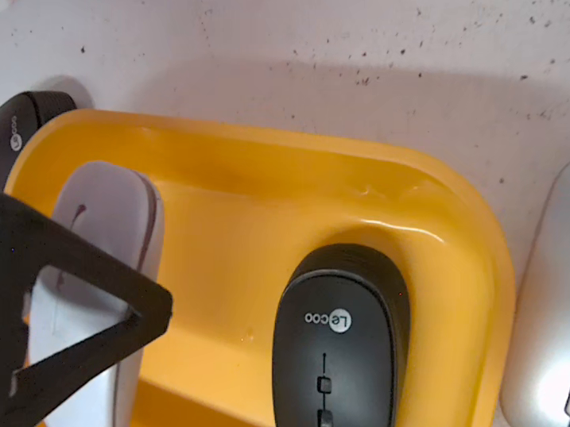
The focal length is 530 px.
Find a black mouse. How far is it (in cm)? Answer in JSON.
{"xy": [345, 306], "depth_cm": 22.7}
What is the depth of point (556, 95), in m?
0.230
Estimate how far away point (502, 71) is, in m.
0.240
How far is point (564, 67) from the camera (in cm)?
23.0
